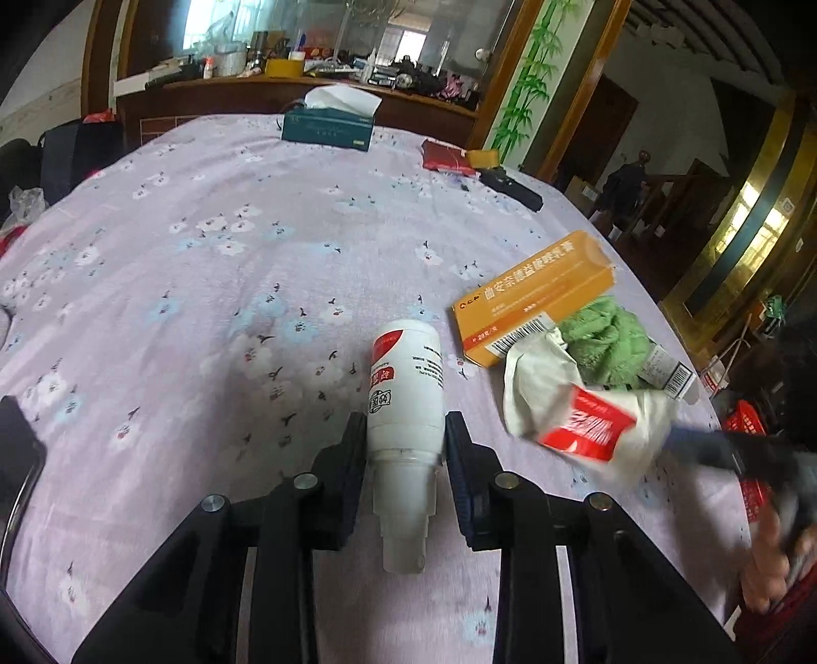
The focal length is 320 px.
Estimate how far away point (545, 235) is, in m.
0.41
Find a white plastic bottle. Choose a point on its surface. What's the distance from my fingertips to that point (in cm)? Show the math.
Where the fingertips would meet: pixel (405, 421), depth ≈ 13.1 cm
White plastic bottle: pixel (406, 394), depth ≈ 11.1 cm
Ahead = object depth - fingertip depth = 11.1 - 13.1 = -2.0 cm
Right of the fingertips ≈ 0.0 cm
Down from the fingertips ≈ -1.6 cm
Straight-line distance = √(ahead² + right² + down²) = √((-2.0)² + 0.0² + (-1.6)²) = 2.6 cm
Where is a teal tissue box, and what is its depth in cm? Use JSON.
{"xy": [327, 131], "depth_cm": 40.2}
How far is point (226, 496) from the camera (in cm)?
11.3
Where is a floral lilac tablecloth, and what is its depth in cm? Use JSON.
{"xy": [215, 286], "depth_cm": 18.6}
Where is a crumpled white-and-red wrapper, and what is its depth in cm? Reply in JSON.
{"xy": [577, 409], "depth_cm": 15.7}
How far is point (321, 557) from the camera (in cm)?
10.8
